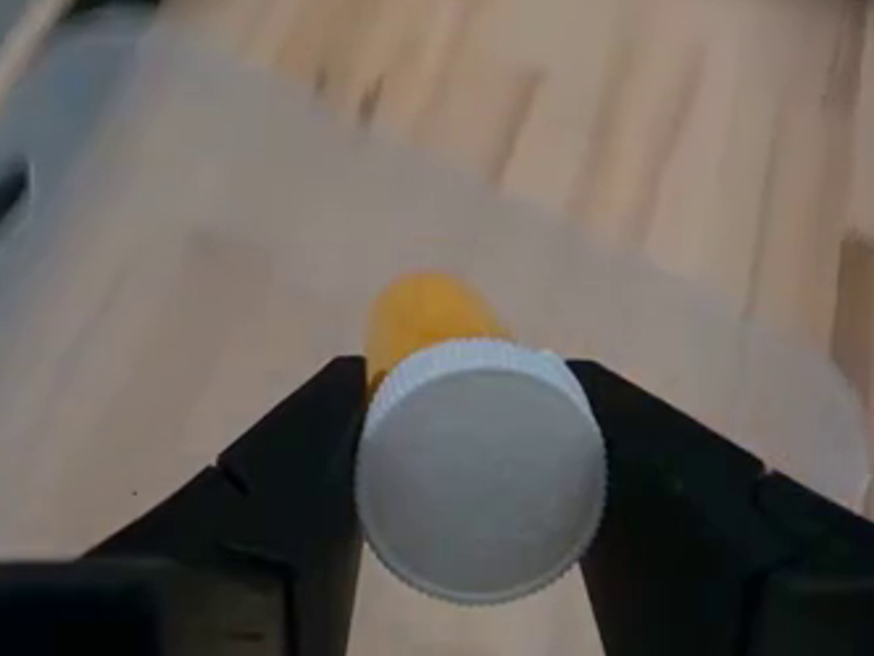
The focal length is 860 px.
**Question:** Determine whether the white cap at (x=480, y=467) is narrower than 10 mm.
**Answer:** no

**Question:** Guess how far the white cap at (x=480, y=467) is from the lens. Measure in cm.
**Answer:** 8.5 cm

